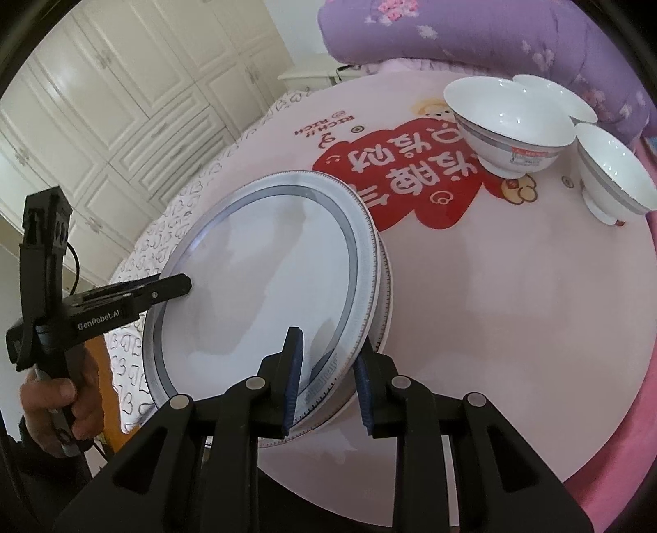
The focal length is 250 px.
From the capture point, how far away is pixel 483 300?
146mm

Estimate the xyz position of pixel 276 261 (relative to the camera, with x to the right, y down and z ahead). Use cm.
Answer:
(-3.4, -0.4, 17.7)

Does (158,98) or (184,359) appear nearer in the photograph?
(184,359)

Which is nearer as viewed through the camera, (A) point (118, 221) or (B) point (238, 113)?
(A) point (118, 221)

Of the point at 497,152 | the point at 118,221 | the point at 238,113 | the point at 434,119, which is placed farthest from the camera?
the point at 238,113

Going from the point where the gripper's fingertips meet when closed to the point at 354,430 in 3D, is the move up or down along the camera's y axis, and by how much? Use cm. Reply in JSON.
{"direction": "down", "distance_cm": 6.6}

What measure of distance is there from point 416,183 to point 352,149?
9.6cm

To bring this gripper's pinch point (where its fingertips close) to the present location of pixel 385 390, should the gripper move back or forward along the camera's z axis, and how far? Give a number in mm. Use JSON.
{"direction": "back", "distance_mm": 54}

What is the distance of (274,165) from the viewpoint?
30.2cm

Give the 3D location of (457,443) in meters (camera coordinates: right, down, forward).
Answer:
(0.041, 0.054, 0.056)

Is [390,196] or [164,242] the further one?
[164,242]

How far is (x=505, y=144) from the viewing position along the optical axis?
131 millimetres

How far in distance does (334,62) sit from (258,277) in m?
1.605

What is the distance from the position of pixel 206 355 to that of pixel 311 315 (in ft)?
0.294

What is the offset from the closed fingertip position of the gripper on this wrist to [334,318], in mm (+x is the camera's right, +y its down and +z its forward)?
(5, -10, 2)

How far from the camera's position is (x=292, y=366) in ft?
0.290

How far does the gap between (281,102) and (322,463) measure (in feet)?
5.672

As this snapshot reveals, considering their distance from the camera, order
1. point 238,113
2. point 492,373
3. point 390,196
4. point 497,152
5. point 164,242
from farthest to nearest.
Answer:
point 238,113
point 164,242
point 390,196
point 497,152
point 492,373

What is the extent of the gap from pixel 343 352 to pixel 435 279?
97mm

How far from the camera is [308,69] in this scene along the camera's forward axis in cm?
125.0

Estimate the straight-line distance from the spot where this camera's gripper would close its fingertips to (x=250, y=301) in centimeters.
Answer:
6.9

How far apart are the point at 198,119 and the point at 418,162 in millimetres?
1824

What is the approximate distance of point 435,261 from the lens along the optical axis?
17.2 cm

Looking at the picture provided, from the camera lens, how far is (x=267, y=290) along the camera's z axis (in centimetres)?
17.0

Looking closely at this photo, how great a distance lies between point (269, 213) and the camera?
194 mm

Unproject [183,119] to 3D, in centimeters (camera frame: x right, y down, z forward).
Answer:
(-98.1, -104.3, 133.7)

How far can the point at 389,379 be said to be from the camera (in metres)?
0.080
